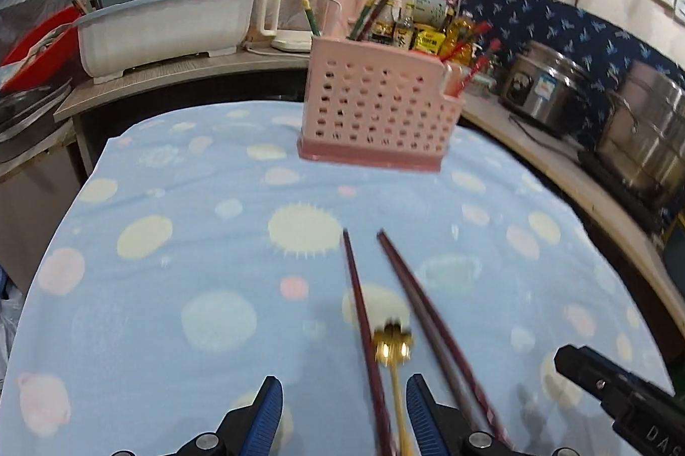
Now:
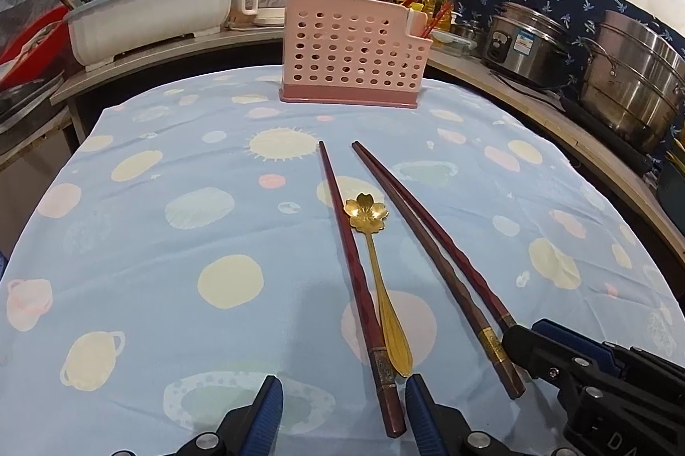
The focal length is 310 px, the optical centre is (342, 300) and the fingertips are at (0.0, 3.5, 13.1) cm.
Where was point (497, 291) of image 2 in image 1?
[506, 422]
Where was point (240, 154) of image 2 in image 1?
[259, 242]
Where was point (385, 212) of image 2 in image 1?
[411, 340]
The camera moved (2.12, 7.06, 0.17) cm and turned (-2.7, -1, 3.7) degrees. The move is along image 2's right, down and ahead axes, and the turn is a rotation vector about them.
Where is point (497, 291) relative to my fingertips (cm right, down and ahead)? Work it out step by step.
Match in image 1: (506, 422)
Lens distortion: too large to triangulate
Depth by eye ≈ 17.2 cm
Right of the camera ≈ 9.4 cm
Down from the camera ≈ -0.6 cm
From the fingertips = (right, down, depth) - fingertips = (9.4, -0.6, 17.2) - (0.0, 3.5, 13.1) = (9.4, -4.1, 4.1) cm
Between the fingers? no
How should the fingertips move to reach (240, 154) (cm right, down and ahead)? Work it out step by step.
Match in image 1: (259, 242)
Lens distortion: too large to triangulate
Depth by eye ≈ 23.0 cm
Right of the camera ≈ -8.6 cm
Down from the camera ≈ -12.3 cm
From the fingertips = (right, down, depth) - fingertips = (-8.6, -12.3, 23.0) - (0.0, 3.5, 13.1) = (-8.6, -15.8, 9.9) cm
Between the fingers? no
